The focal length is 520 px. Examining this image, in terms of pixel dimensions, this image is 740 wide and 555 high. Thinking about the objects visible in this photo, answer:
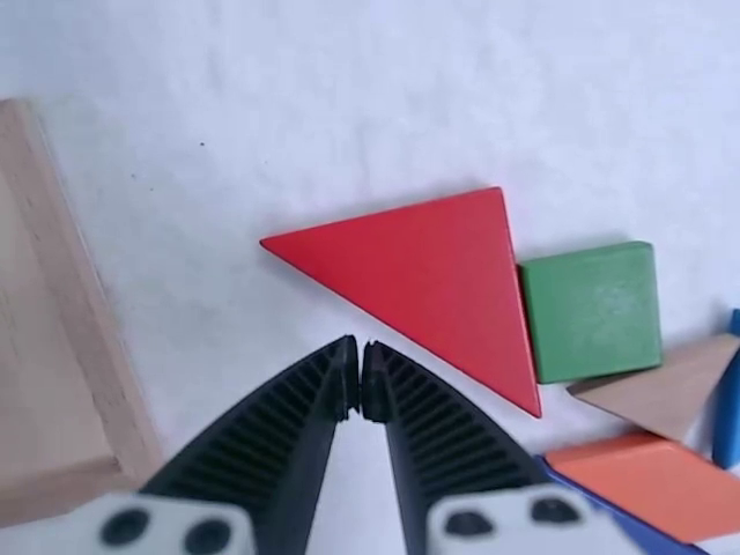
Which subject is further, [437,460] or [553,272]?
[553,272]

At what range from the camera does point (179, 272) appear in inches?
6.57

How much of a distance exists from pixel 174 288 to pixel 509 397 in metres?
0.110

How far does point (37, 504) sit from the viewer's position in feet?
0.588

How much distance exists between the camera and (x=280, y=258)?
0.158 meters

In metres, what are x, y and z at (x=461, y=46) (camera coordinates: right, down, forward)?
(0.028, -0.064, 0.151)

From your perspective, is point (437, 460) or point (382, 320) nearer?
point (437, 460)

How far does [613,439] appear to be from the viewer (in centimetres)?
16.9

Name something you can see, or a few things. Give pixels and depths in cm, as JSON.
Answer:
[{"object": "green square", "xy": [591, 310], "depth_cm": 15.4}, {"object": "red triangle", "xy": [427, 272], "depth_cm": 15.5}]

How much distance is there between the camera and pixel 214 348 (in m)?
0.171

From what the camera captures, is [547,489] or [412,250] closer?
[547,489]

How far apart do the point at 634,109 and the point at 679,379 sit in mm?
82

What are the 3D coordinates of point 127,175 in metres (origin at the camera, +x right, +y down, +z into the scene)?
(-0.072, -0.029, 0.162)

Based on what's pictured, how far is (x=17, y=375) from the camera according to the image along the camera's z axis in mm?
173

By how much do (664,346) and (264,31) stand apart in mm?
154

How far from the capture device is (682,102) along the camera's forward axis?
15.1cm

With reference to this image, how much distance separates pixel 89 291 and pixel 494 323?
4.94 inches

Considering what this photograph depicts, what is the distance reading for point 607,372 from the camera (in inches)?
6.22
